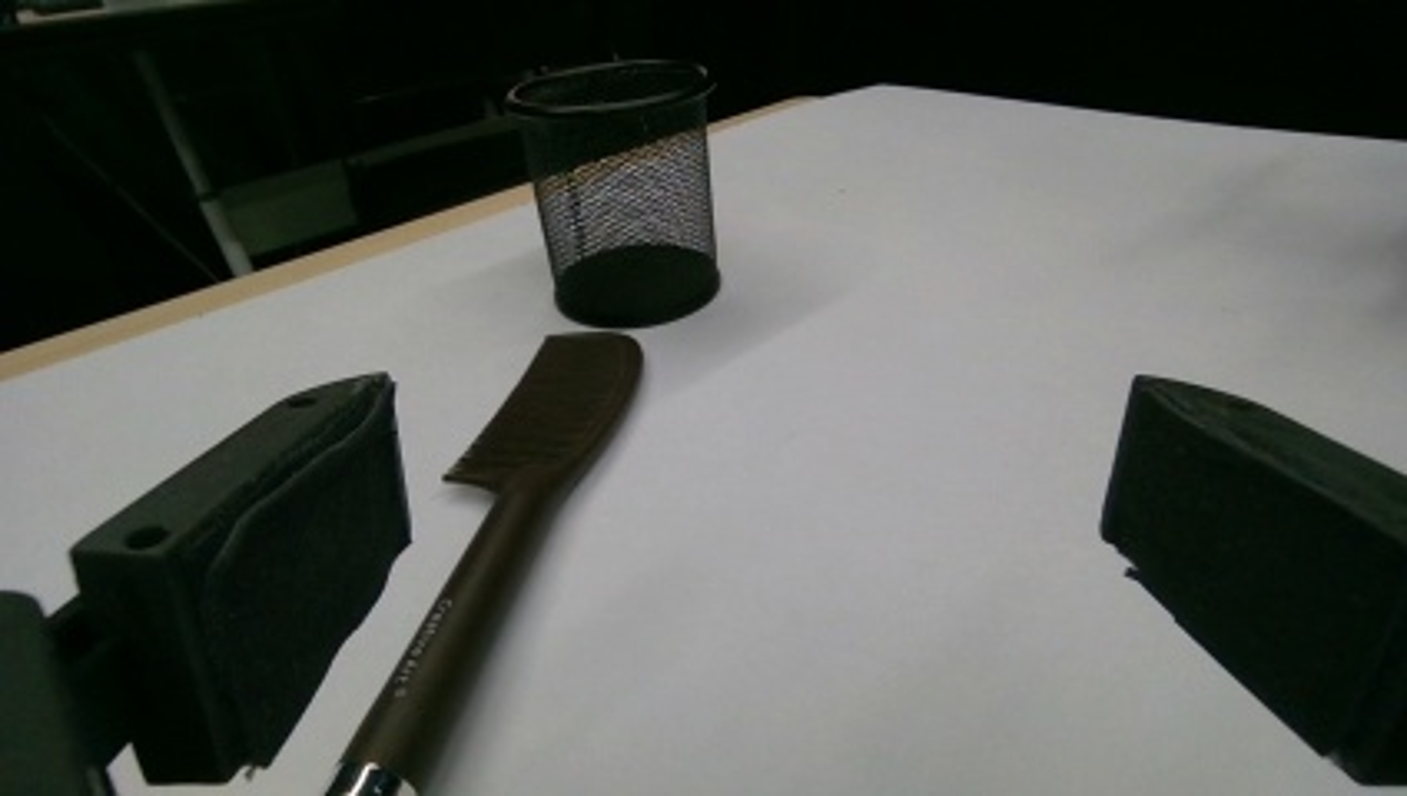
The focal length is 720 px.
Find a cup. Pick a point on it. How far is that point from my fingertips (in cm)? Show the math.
Where the fingertips would meet: pixel (768, 411), depth ≈ 11.2 cm
Cup: pixel (612, 117), depth ≈ 27.7 cm
Ahead = object depth - fingertip depth = 27.7 - 11.2 = 16.5 cm
Right of the fingertips ≈ -4.5 cm
Down from the fingertips ≈ -11.0 cm
Straight-line distance = sqrt(ahead^2 + right^2 + down^2) = sqrt(16.5^2 + (-4.5)^2 + (-11.0)^2) = 20.3 cm
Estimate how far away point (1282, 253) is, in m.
0.34
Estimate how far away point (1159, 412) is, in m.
0.08
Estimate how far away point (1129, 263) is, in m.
0.35
